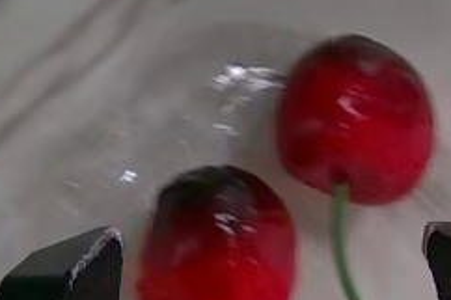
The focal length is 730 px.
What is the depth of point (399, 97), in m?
0.12
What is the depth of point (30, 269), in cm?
9.2
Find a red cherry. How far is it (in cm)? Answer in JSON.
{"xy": [218, 254], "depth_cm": 11.0}
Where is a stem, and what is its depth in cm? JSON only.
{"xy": [338, 245], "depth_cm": 14.0}
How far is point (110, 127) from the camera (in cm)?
13.5
